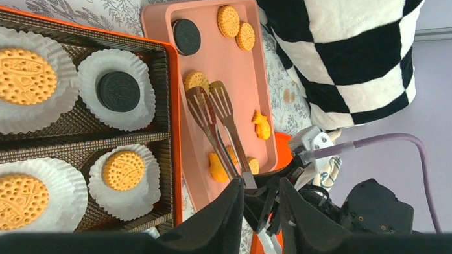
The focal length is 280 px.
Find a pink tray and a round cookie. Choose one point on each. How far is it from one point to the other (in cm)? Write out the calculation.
Pink tray: at (233, 66), depth ≈ 48.5 cm
Round cookie: at (23, 80), depth ≈ 23.4 cm
Offset across the image ≈ 16.9 cm
Depth offset = 48.5 − 23.4 = 25.1 cm
Distance = √(offset across the image² + depth offset²) = √(16.9² + 25.1²) = 30.3 cm
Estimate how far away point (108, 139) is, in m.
0.27
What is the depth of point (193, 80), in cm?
38.8
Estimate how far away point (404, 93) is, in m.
0.74
